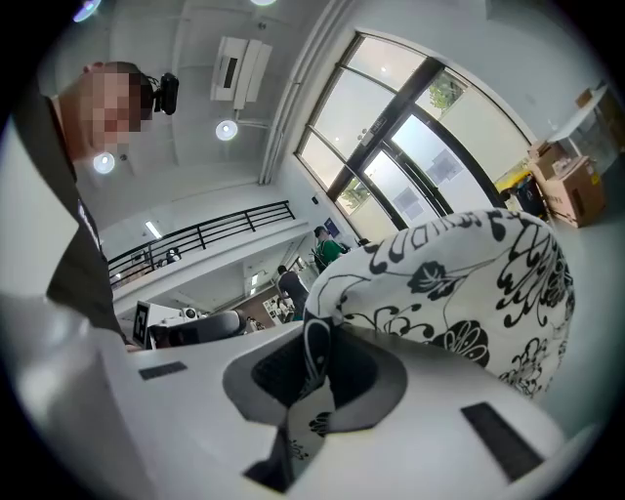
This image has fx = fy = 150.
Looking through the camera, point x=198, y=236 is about 292 cm away.
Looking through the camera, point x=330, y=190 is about 346 cm away.
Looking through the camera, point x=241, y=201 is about 384 cm away.
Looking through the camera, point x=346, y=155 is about 288 cm away.
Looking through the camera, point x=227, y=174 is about 384 cm away.
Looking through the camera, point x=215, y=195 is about 358 cm away.
